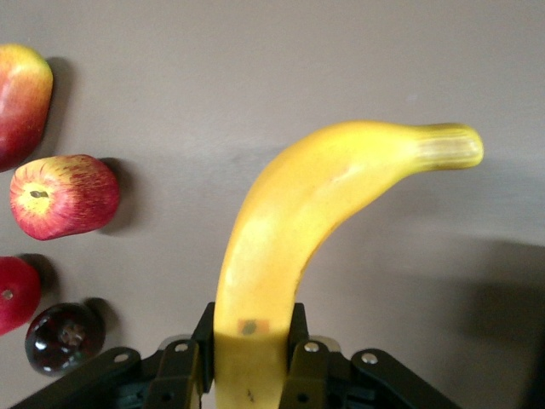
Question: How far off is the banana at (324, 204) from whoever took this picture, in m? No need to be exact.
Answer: About 0.12 meters from the camera.

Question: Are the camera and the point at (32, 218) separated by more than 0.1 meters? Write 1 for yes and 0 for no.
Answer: 1

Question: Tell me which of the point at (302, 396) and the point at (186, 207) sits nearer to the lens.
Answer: It's the point at (302, 396).

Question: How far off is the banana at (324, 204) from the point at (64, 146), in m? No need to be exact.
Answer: Best guess: 0.30 meters.

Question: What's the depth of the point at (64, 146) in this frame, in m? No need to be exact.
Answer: 0.31 meters from the camera.

